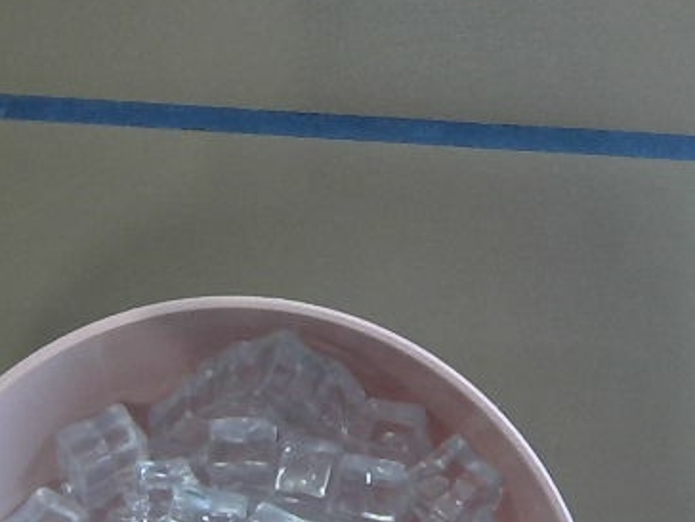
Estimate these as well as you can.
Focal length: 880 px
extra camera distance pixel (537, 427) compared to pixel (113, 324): 3.3 inches
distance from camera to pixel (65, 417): 11.4 inches
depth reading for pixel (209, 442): 11.5 inches
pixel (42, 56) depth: 14.3 inches
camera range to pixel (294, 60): 14.0 inches
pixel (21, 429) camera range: 10.8 inches
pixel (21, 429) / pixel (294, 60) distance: 6.8 inches
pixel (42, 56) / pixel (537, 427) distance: 9.6 inches
